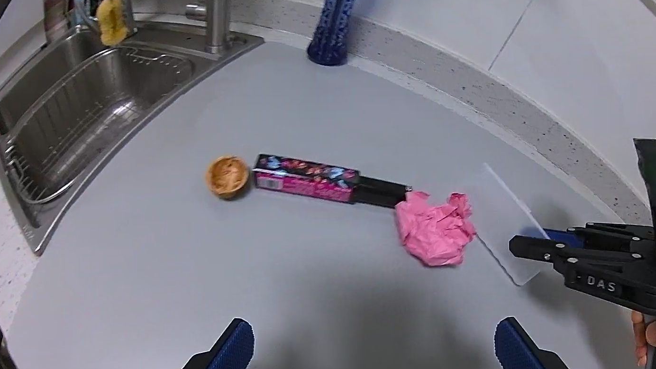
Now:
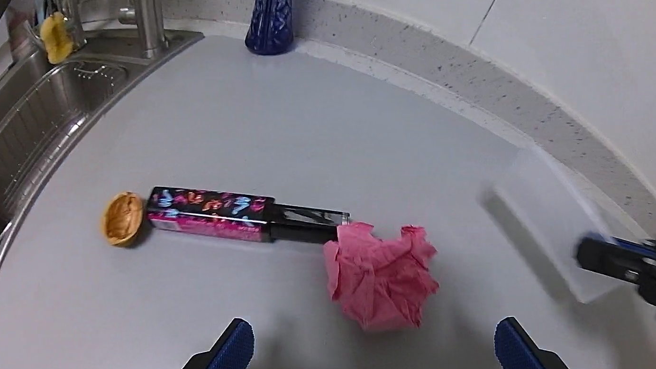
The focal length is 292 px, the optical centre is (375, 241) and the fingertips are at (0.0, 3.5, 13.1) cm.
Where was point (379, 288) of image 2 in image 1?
[435, 235]
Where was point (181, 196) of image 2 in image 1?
[286, 162]
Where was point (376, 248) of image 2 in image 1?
[432, 209]
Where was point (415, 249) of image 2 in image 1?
[460, 209]
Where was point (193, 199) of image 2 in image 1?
[297, 165]
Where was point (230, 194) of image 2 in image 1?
[326, 165]
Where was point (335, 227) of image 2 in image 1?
[404, 193]
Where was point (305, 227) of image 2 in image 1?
[384, 191]
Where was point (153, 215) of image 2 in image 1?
[261, 174]
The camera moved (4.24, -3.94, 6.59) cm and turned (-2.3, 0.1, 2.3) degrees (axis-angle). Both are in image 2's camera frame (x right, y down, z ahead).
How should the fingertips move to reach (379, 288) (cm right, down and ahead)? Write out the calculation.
Same point in image 1: (435, 235)
Lens distortion: small
Without the rotation = (435, 235) rotated by (2.3, -0.1, -2.3) degrees = (434, 221)
Disparity in y = 221 - 288 = -67 px
Pixels from centre = 221 - 241 = -20 px
Depth = (focal length × move down - pixels from centre × move ahead) / disparity = (292 × (-3.94) - (-20) × 6.59) / (-67) = (-1150.48 - (-131.8)) / (-67) = -1018.68 / (-67) = 15.2 cm
Right of the camera = (x - centre x) × depth / focal length = (379 - 375) × 15.2 / 292 = 0.2 cm
Down from the camera = (y - centre y) × depth / focal length = (288 - 241) × 15.2 / 292 = 2.4 cm
From the fingertips = (right, down, depth) - fingertips = (0.2, 2.4, 15.2) - (0.0, 3.5, 13.1) = (0.2, -1.1, 2.1) cm
Between the fingers? no
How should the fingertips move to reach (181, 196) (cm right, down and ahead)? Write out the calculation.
Same point in image 1: (286, 162)
Lens distortion: too large to triangulate
Estimated depth ≈ 14.2 cm
Right of the camera ≈ -11.4 cm
Down from the camera ≈ -2.6 cm
From the fingertips = (right, down, depth) - fingertips = (-11.4, -2.6, 14.2) - (0.0, 3.5, 13.1) = (-11.4, -6.1, 1.1) cm
Between the fingers? no
